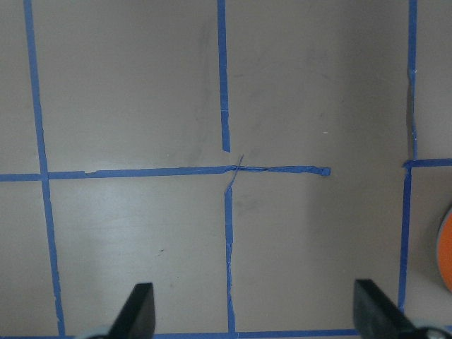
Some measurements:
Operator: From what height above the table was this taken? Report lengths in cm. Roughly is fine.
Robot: 43 centimetres
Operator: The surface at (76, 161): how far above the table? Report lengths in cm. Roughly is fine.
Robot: 0 centimetres
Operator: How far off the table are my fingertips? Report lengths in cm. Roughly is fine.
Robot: 28 centimetres
